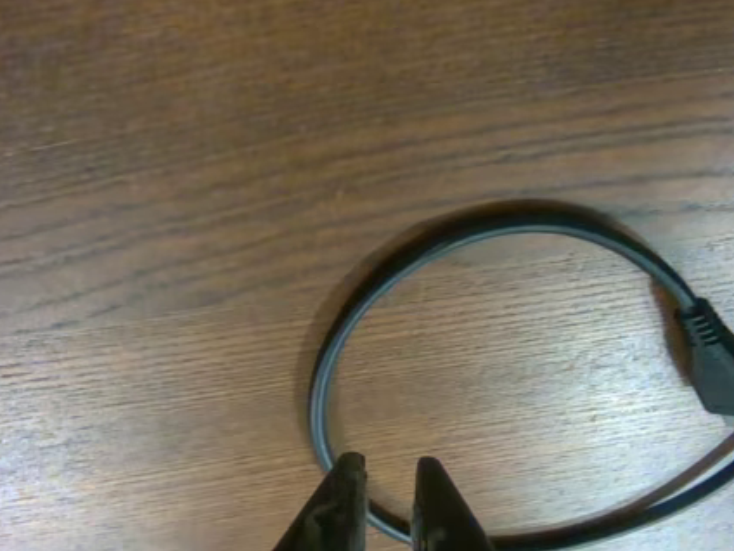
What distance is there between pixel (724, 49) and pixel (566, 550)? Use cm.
17.9 centimeters
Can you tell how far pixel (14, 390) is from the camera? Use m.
0.164 meters
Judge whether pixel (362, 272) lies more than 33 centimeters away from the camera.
No
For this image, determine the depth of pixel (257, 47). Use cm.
13.0 centimeters
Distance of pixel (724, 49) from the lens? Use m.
0.137 meters
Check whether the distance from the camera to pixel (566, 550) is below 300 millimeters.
Yes
